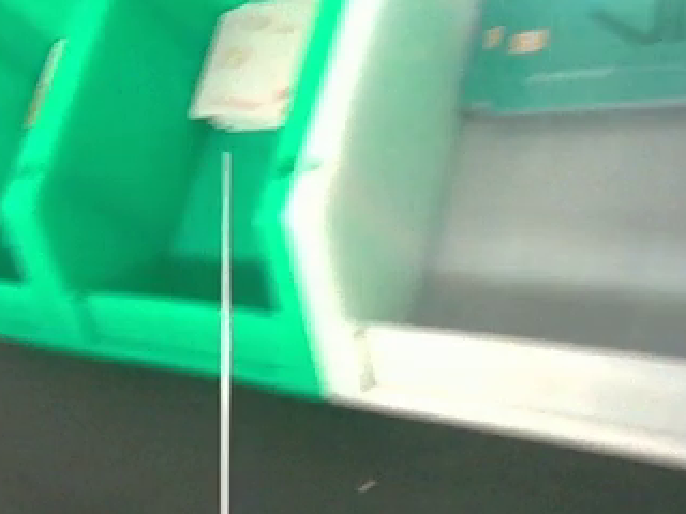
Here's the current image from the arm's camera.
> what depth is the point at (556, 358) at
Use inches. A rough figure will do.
9 inches
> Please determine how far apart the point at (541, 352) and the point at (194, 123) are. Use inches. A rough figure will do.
8 inches
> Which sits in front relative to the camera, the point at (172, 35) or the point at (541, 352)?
The point at (541, 352)
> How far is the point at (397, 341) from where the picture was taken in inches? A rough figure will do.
10 inches
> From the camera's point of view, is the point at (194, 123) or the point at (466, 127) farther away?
The point at (194, 123)
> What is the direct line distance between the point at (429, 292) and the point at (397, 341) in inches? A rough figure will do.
2 inches
